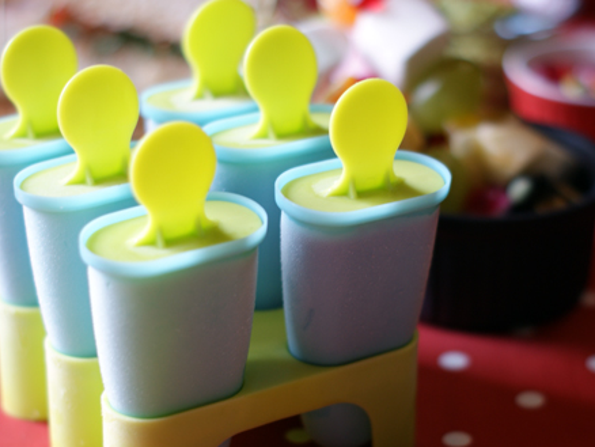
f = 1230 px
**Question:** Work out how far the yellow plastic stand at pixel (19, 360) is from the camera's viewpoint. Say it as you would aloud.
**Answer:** Forty-six centimetres.

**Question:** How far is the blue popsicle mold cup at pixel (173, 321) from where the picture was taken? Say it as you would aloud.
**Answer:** Thirty-eight centimetres.

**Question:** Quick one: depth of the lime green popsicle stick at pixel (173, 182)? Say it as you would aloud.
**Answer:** Thirty-eight centimetres.

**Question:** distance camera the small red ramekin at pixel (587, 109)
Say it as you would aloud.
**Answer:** Sixty-five centimetres.

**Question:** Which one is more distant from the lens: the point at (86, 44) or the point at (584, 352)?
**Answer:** The point at (86, 44).

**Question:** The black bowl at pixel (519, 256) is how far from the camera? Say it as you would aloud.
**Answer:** Fifty-one centimetres.

